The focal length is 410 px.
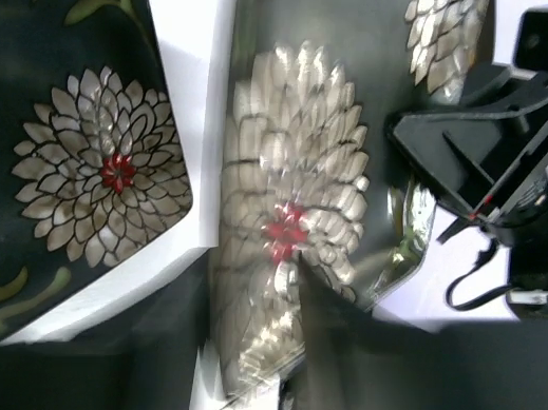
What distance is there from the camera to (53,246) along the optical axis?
0.25 metres

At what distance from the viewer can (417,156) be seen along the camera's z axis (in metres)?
0.22

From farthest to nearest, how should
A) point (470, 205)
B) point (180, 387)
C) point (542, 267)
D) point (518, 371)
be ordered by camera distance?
1. point (542, 267)
2. point (470, 205)
3. point (180, 387)
4. point (518, 371)

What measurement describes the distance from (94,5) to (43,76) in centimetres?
5.7

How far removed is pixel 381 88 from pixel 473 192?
0.307ft

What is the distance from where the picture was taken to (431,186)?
24.1 cm

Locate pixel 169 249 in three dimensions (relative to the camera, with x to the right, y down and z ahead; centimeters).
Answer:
(-9.0, 3.8, 35.4)

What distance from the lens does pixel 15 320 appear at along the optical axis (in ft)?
0.72

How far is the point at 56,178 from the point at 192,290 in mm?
184

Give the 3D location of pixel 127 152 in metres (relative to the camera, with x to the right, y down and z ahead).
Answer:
(-0.105, -0.038, 0.295)

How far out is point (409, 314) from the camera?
0.85 metres

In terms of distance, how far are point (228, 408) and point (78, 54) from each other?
37.9 centimetres

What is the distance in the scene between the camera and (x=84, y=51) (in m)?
0.26

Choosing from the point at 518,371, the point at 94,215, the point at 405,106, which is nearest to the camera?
the point at 518,371

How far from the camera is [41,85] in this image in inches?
9.45

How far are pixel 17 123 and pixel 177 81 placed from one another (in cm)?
14.8

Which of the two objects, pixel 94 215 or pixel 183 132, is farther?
pixel 183 132

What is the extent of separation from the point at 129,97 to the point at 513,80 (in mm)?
260

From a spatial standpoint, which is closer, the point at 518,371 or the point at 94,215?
the point at 518,371

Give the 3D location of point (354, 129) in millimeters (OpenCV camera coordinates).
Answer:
(36, -34, 187)

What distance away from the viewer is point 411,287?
2.772 feet

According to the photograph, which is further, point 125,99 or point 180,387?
point 125,99

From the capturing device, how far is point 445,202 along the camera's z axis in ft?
0.84
